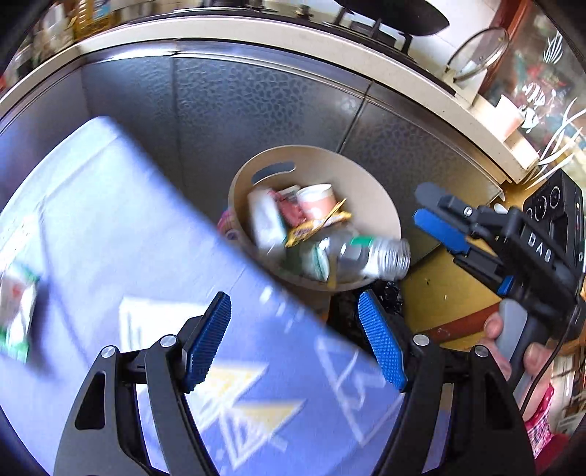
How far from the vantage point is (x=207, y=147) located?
461mm

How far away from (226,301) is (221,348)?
0.148ft

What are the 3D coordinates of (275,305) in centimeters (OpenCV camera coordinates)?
(-1.2, 4.2, 14.3)

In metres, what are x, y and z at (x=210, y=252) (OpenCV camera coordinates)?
(-0.059, 0.009, 0.151)

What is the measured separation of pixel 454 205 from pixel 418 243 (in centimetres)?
49.4

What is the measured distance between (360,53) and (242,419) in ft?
1.378

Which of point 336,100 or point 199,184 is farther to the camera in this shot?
point 199,184

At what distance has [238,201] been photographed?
9.90 inches

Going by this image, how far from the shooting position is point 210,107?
375mm

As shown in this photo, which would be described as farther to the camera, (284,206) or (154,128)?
(154,128)

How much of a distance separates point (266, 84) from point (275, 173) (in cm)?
17.2

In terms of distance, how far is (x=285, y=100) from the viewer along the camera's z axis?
341 mm

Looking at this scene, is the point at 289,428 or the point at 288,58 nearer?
the point at 289,428

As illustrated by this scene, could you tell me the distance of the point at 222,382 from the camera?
0.116 meters

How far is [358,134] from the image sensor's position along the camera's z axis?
1.193 ft

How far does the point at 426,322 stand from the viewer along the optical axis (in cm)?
51.9

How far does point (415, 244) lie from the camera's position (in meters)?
0.554

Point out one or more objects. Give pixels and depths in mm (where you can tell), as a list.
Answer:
- round beige bin [370, 183]: 311 mm
- blue cloth table [92, 227]
- clear plastic bottle [370, 253]
- yellow wrapper [319, 223]: 248 mm
- paper cup [317, 196]: 319 mm
